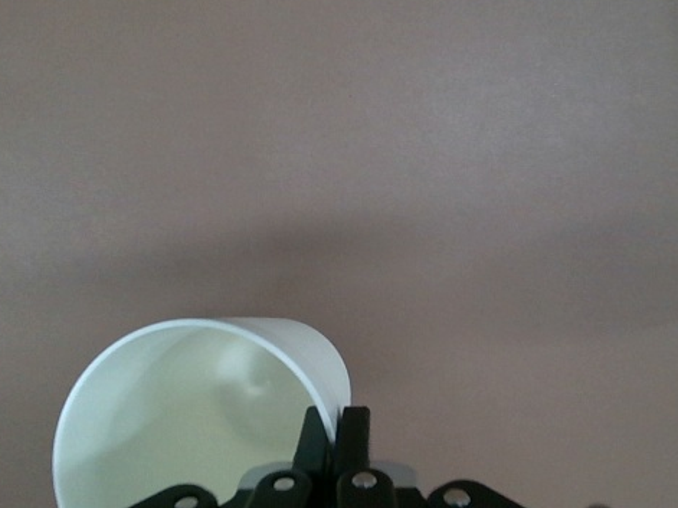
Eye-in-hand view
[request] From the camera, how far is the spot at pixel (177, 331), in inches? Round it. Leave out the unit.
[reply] 8
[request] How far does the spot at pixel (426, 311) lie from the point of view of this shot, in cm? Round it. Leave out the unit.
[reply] 36
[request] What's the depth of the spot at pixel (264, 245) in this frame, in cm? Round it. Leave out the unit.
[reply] 37
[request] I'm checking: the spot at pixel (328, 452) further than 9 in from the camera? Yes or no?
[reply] No
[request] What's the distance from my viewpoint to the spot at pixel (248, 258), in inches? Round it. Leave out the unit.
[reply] 15
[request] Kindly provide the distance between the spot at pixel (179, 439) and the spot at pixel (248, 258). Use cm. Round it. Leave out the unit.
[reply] 18
